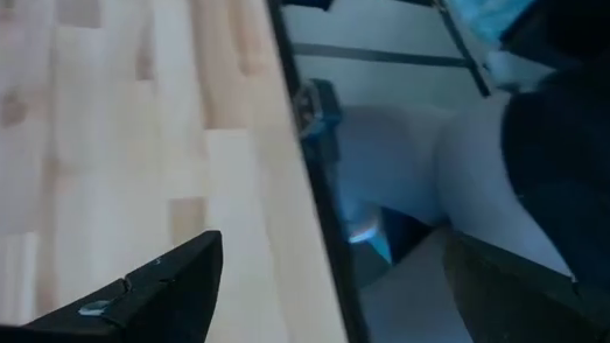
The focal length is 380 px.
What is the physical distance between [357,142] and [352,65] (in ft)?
3.70

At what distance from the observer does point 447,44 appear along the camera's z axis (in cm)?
208.1

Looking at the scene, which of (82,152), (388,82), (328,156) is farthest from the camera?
(388,82)

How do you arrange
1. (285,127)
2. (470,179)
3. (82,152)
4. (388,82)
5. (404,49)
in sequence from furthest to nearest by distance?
(404,49)
(388,82)
(470,179)
(285,127)
(82,152)

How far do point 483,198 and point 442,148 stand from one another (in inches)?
4.86

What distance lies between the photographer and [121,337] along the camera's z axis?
0.185 ft

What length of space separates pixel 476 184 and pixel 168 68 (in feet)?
1.60

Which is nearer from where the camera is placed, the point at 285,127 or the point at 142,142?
the point at 142,142

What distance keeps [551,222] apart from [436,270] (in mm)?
181

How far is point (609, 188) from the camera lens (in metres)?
0.48

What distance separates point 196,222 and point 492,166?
474 millimetres

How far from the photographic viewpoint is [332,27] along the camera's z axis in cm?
182.0

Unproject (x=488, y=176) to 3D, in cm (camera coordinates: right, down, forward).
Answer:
(28.7, 0.9, 59.5)

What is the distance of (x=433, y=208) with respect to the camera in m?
0.70

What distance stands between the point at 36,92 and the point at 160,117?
10.4 centimetres

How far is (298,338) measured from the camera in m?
0.30

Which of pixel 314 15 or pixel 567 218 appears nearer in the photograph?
pixel 567 218

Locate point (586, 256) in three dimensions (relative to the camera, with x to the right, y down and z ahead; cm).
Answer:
(38.1, 11.5, 50.9)

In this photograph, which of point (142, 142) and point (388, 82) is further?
point (388, 82)

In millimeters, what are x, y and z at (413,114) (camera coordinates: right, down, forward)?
(213, -110, 750)

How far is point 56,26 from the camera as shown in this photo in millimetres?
363

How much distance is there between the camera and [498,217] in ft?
1.92

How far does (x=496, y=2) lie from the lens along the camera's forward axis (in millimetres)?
2027
